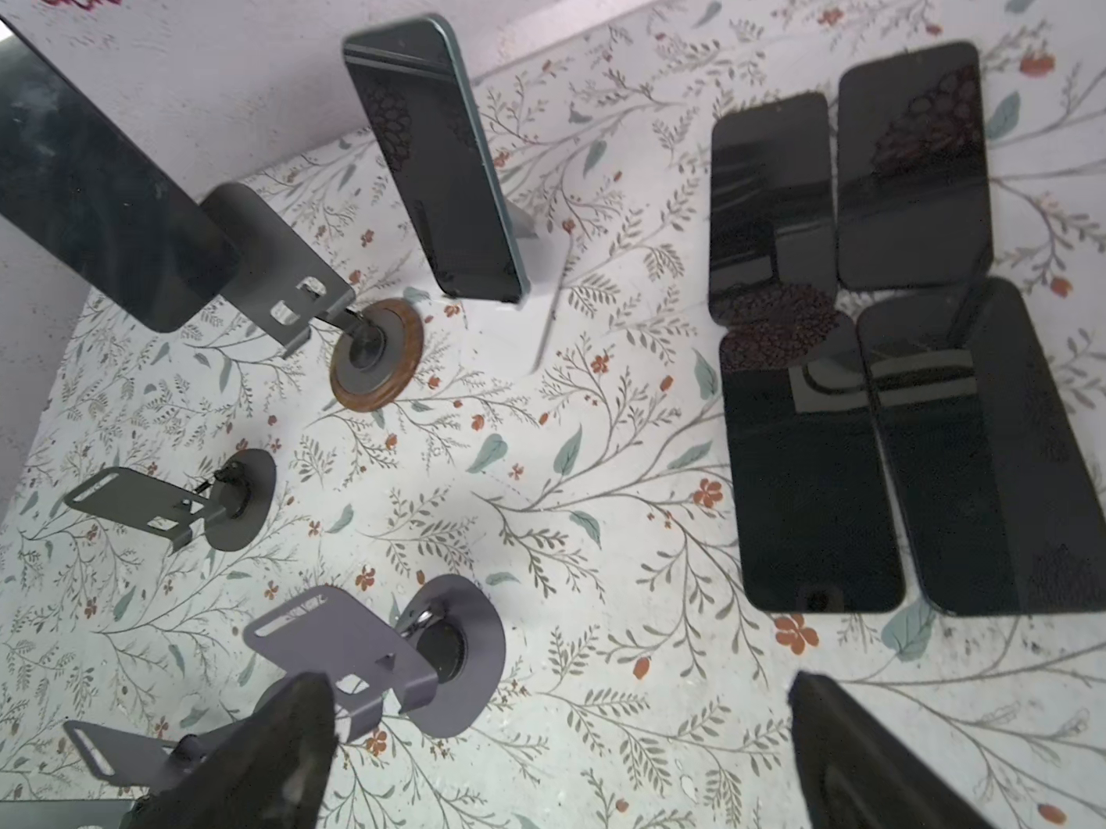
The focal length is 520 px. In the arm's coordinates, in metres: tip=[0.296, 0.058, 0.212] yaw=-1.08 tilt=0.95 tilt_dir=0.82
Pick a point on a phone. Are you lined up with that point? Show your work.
Phone: pixel (438, 162)
Going straight down, the gripper lands at: (726, 664)
Error right in the picture: about -0.105 m
Error up in the picture: about 0.239 m
Picture right, in the arm's axes = (cos(yaw), sin(yaw)) = (cos(-1.08), sin(-1.08)) = (0.471, -0.882)
Picture up, in the arm's axes = (-sin(yaw), cos(yaw)) = (0.882, 0.471)
Move = error right * picture right + error up * picture up = -0.105 * (0.471, -0.882) + 0.239 * (0.882, 0.471) = (0.161, 0.205) m
Target = tip + move = (0.296, 0.058) + (0.161, 0.205) = (0.457, 0.263) m
Length of the move = sqrt(0.161^2 + 0.205^2) = 0.261 m
Lined up (within 0.02 m)? 0.261 >= 0.02, so no
